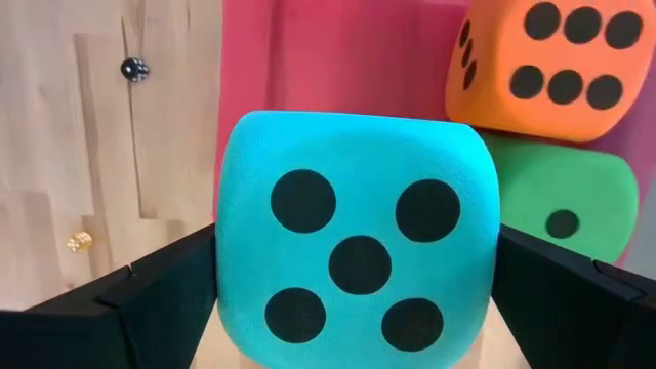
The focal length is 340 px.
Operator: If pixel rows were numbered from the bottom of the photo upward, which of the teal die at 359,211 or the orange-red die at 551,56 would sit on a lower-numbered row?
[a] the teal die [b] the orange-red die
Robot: [a]
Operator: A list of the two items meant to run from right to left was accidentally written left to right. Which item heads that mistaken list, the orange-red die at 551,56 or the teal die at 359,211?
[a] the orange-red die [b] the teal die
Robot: [b]
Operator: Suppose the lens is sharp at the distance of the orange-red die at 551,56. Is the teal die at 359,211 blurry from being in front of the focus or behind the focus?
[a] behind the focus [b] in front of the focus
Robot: [b]
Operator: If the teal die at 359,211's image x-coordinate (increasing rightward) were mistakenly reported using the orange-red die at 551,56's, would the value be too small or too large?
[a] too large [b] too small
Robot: [a]
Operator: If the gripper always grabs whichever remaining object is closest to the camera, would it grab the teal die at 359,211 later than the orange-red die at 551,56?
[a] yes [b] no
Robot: [b]
